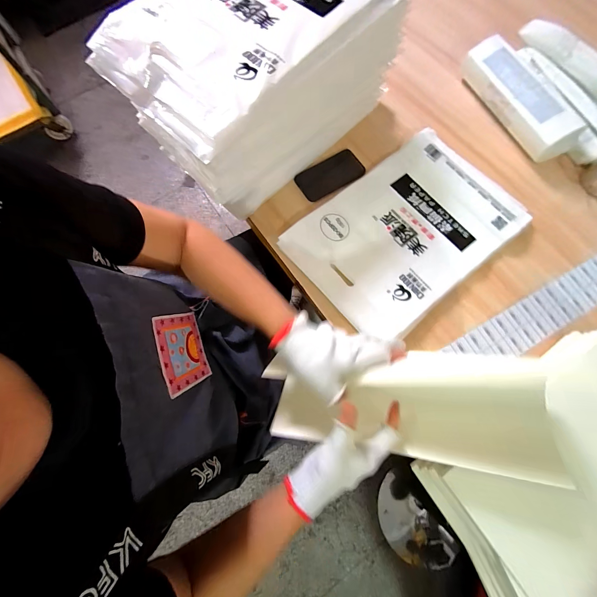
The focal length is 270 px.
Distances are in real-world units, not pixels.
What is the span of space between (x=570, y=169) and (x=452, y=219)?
1.094 ft

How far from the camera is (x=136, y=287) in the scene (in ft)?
0.845

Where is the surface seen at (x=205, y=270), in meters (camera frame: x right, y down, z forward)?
(-0.116, -0.035, 0.342)

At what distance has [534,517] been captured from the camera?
1.196 ft

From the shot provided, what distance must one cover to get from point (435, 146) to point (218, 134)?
0.483 m

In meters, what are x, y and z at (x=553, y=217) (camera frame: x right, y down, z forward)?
(0.578, -0.183, 0.620)

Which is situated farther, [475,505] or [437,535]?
[437,535]

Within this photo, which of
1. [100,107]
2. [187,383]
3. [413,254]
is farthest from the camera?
[100,107]

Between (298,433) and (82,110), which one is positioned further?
(82,110)

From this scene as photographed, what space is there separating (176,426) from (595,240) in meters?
0.860

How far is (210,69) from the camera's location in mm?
399

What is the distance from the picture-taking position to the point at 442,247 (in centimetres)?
55.6

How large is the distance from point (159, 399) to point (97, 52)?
0.544m

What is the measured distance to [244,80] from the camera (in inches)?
15.51

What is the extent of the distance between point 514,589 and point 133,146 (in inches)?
86.56

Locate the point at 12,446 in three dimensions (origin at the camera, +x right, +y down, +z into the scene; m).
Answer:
(-0.156, 0.081, 0.148)

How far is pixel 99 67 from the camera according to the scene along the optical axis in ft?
1.412

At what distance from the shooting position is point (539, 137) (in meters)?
0.579

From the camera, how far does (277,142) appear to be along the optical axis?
49.1 cm

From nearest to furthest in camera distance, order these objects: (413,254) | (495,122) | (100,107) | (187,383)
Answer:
(187,383)
(413,254)
(495,122)
(100,107)

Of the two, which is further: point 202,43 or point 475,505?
point 202,43

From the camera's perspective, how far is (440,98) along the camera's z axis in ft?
2.267

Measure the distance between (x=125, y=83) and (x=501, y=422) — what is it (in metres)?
0.748
